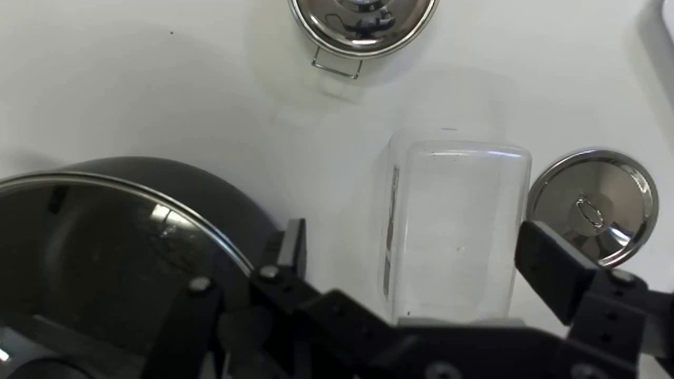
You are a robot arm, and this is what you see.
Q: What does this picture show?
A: A black gripper is held over a white surface with a clear rectangular container, a large dark pot with a glass lid, a small metal pot with a lid, and a round metal lid.
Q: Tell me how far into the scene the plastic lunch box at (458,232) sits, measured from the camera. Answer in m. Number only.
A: 0.316
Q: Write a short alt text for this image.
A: Cookware and a clear container on a white surface, seen from above a black gripper.
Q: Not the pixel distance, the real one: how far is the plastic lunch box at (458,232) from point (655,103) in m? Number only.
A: 0.172
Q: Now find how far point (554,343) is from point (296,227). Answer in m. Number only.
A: 0.090
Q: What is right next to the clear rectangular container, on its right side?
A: A round, shiny metal lid with a small wire handle is just to the right of the container.
